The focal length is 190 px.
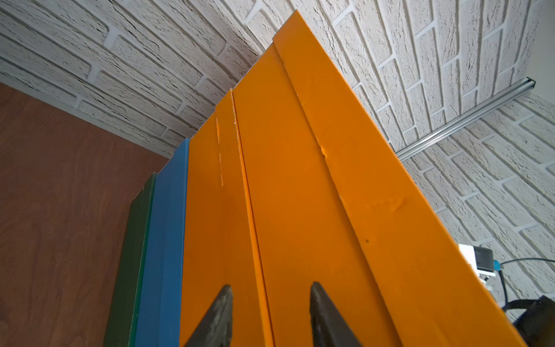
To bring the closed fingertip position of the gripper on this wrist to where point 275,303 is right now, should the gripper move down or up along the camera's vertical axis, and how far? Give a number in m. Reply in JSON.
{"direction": "down", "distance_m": 0.029}

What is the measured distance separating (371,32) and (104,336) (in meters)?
0.767

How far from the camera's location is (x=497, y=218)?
23.13 inches

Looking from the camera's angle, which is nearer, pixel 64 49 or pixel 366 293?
pixel 366 293

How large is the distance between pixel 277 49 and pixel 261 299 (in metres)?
0.239

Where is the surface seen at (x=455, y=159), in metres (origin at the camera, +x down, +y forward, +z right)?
(-0.057, 0.704, 0.659)

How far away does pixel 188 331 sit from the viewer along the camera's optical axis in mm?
170

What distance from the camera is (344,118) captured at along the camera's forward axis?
0.139m

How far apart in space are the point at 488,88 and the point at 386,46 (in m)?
0.437

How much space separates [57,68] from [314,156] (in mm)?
580

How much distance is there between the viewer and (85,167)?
409 millimetres

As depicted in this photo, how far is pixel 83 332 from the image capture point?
0.982 feet

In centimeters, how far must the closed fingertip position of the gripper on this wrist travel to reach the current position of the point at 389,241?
6.1

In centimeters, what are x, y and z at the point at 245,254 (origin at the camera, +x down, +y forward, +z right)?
(5.9, 15.6, -2.3)

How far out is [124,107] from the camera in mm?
492

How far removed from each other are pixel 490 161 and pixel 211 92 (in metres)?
0.905

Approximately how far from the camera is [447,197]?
2.247 ft

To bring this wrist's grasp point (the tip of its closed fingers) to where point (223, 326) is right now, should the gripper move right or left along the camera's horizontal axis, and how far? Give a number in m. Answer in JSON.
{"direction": "left", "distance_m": 0.019}

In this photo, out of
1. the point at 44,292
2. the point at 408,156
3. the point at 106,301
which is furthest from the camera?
the point at 408,156

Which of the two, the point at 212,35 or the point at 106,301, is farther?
the point at 212,35

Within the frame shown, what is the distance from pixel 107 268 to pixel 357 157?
1.512 ft

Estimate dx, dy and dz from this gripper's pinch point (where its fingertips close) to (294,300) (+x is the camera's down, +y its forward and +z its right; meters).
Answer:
(0.023, 0.027, 0.013)

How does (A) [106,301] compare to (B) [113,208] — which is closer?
(A) [106,301]

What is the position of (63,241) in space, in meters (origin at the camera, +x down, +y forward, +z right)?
(0.103, 0.332, -0.361)

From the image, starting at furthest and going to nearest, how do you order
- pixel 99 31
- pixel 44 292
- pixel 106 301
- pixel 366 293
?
pixel 99 31 > pixel 106 301 > pixel 44 292 > pixel 366 293

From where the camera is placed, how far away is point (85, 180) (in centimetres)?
39.7

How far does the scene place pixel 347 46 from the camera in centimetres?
47.1
